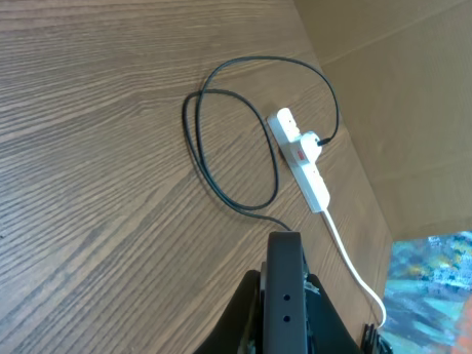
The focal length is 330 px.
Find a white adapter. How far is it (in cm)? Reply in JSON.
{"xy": [301, 149], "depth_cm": 58.6}
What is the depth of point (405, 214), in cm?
101.2
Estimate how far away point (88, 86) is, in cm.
32.7
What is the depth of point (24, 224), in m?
0.251
